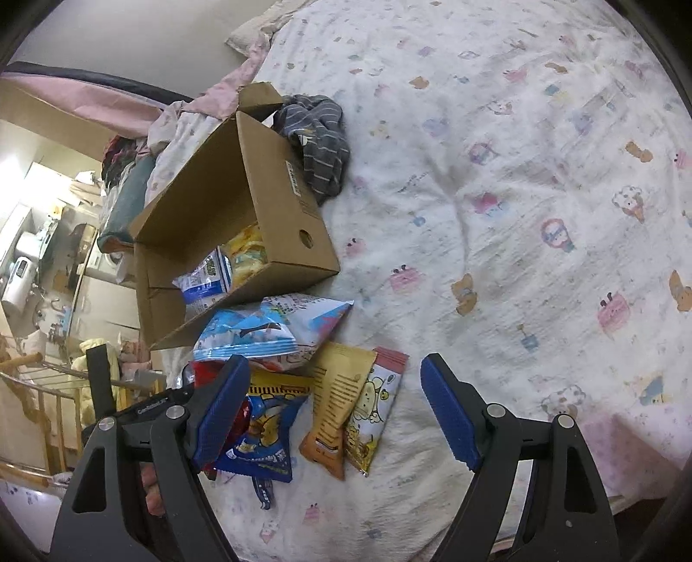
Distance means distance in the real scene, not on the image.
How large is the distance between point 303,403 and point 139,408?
0.16 meters

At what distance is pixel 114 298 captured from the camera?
2046 millimetres

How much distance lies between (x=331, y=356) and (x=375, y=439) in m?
0.08

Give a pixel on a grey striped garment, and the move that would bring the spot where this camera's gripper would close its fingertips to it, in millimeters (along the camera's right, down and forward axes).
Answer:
(320, 138), offset (-18, -198, 127)

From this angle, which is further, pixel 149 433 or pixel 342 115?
pixel 342 115

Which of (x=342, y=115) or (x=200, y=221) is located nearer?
(x=342, y=115)

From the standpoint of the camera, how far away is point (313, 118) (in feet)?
0.89

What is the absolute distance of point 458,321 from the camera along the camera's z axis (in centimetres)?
16.2

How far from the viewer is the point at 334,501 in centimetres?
16.1

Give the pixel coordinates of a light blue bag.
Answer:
[268, 328]

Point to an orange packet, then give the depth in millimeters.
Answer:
(333,402), 186 millimeters

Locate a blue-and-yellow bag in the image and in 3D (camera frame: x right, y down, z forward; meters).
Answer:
(264, 427), at (-0.061, 0.119, 0.200)

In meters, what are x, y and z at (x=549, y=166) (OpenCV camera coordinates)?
(0.160, -0.091, 0.135)

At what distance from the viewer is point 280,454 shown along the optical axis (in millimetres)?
205

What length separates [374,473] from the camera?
0.15 m

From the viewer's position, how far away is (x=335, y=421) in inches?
6.96

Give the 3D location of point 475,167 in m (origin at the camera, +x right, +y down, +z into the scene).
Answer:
(0.113, -0.097, 0.179)

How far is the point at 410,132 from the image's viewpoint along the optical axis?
0.748ft

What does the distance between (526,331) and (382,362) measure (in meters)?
0.10

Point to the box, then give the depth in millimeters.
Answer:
(277, 182), 227 millimeters

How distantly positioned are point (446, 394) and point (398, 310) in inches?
4.28

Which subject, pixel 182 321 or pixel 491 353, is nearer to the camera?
pixel 491 353
